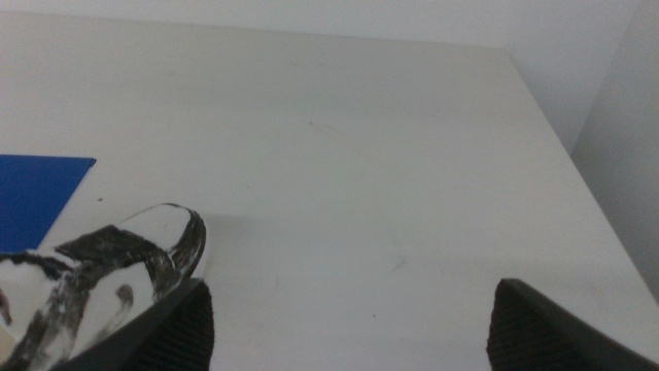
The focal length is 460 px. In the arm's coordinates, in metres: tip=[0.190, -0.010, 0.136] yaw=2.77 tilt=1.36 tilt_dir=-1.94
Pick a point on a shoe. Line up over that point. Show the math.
Shoe: at (104, 278)
Spot straight below the gripper: below the picture
Offset right in the picture ~ -0.111 m
Offset up in the picture ~ 0.077 m
Picture right, in the arm's axes = (cos(yaw), sin(yaw)) = (cos(2.77), sin(2.77)) = (-0.932, 0.363)
Picture up, in the arm's axes = (-sin(yaw), cos(yaw)) = (-0.363, -0.932)
Move = offset right * picture right + offset up * picture up = -0.111 * (-0.932, 0.363) + 0.077 * (-0.363, -0.932) = (0.076, -0.112) m
New position = tip + move = (0.190, -0.010) + (0.076, -0.112) = (0.266, -0.122) m
Distance to move = sqrt(0.076**2 + (-0.112)**2) = 0.135 m
Lined up before moving (within 0.02 m)? 0.135 >= 0.02, so no
